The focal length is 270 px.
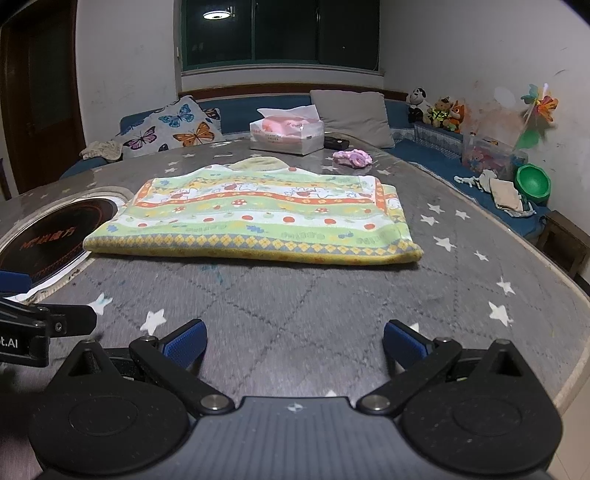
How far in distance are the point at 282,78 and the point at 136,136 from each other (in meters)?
1.520

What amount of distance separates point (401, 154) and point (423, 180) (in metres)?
1.533

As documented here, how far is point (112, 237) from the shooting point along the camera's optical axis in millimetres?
209

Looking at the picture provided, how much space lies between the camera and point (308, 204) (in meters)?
0.262

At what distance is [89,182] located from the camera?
415mm

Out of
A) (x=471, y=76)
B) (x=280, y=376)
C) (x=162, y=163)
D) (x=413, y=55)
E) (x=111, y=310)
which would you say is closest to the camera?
(x=280, y=376)

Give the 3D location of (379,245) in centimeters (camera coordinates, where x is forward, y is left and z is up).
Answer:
(21.2, -6.8, 0.9)

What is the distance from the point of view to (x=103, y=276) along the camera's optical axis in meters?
0.198

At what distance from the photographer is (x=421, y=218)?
0.912ft

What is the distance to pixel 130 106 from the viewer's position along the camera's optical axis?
1.505 m

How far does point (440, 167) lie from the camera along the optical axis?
57.59 inches

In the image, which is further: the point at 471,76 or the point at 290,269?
the point at 471,76

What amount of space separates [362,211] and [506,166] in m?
1.607

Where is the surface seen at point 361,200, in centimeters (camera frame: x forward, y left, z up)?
(26.5, -6.6, 5.6)

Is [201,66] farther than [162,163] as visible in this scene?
Yes

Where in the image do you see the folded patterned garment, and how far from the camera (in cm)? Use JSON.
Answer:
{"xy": [258, 218], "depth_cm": 23.2}

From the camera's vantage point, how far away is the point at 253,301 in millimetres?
181

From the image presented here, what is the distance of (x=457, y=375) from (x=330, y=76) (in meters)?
2.882
